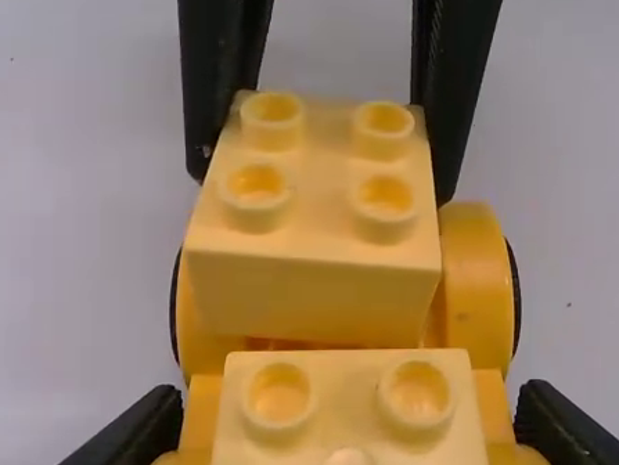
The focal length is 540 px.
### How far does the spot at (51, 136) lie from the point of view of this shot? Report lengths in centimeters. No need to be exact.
16

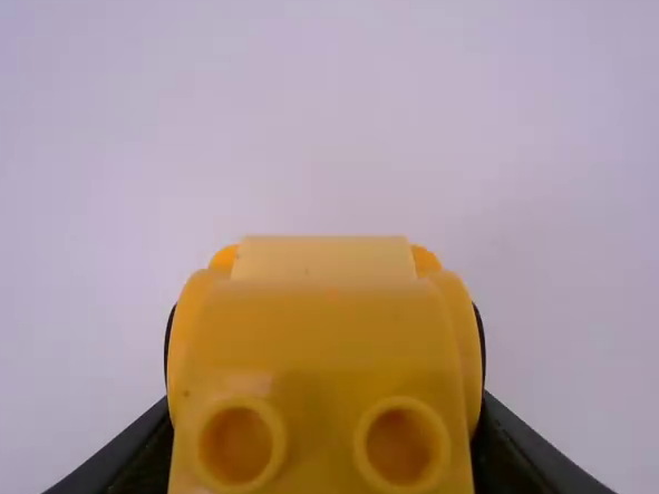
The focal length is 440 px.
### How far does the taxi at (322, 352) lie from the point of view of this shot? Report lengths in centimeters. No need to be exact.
7

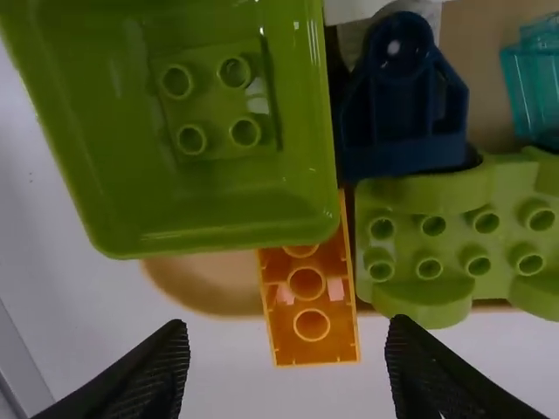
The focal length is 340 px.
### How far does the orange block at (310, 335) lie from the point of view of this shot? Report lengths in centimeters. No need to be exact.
12

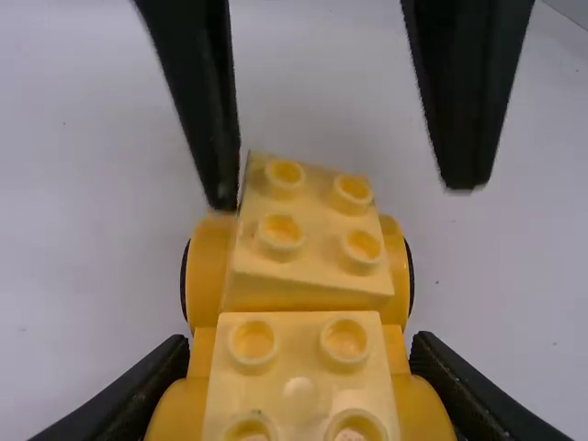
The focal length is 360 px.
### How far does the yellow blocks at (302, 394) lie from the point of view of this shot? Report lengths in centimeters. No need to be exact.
6

